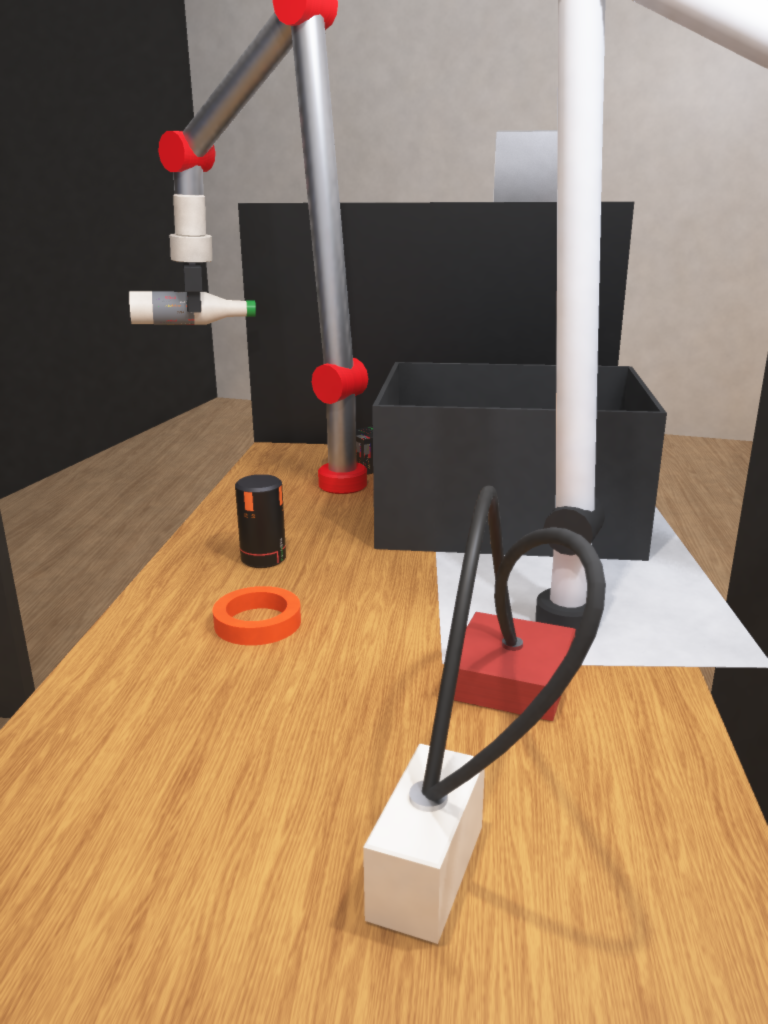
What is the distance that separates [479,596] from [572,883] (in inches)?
18.99

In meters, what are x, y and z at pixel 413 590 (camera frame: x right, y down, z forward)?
(0.040, 0.106, 1.119)

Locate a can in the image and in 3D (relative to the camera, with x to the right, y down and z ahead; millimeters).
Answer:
(260, 520), at (-172, 12, 1154)

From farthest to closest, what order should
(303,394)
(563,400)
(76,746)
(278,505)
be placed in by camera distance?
(303,394), (278,505), (563,400), (76,746)

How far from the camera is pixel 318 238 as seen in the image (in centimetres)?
132.9

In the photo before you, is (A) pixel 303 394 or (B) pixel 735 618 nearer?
(B) pixel 735 618

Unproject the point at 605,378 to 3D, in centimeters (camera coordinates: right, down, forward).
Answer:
(37.3, -22.5, 139.7)

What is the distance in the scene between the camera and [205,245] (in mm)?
1513

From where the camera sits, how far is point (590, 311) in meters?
0.88

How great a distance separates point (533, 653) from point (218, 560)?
52.3 centimetres

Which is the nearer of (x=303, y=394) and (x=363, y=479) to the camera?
(x=363, y=479)

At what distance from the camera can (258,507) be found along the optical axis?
1147mm

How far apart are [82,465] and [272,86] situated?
2.21m

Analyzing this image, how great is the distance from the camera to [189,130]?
1420 millimetres

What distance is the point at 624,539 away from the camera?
1190mm

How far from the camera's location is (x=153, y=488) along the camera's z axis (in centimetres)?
360.3

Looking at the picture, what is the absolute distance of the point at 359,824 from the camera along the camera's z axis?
2.344ft

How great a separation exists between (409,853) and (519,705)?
0.975 feet
